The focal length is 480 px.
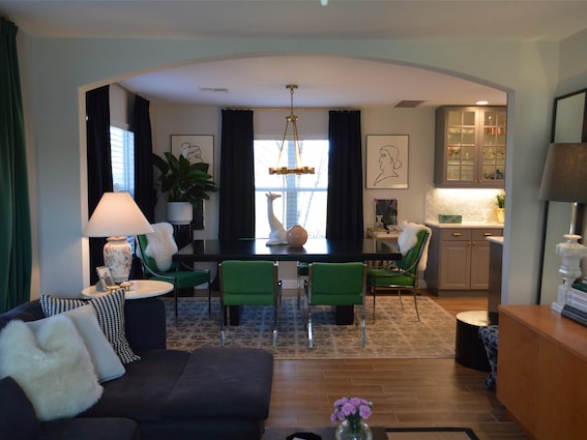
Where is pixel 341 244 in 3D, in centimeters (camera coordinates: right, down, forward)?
(52, 27, 525)

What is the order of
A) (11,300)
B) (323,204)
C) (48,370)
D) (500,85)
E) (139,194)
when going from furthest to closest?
(323,204)
(139,194)
(500,85)
(11,300)
(48,370)

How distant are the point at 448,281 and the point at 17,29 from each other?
209 inches

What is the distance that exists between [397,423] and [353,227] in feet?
13.0

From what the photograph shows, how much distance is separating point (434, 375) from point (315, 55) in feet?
8.52

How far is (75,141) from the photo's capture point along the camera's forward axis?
11.6 feet

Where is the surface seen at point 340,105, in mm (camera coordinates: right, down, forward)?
(627, -1545, 6503)

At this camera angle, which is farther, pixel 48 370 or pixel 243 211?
pixel 243 211

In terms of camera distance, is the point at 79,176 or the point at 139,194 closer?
the point at 79,176

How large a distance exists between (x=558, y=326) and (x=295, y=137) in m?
4.69

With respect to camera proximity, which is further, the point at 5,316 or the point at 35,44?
the point at 35,44

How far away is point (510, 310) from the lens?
2.90 metres

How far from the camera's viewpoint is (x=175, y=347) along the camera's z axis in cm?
431

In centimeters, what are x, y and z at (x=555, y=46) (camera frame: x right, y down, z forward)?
(196, -130, 360)

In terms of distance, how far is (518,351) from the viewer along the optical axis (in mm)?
2766

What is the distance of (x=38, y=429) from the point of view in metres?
2.00

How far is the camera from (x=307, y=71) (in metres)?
4.60

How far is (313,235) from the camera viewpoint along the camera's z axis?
22.6ft

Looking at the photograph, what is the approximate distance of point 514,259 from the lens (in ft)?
12.2

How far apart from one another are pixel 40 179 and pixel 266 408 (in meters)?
2.38

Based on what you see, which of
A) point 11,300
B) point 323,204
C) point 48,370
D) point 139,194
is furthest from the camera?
point 323,204

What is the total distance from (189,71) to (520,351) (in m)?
3.64

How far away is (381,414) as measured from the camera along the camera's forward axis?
10.0 ft
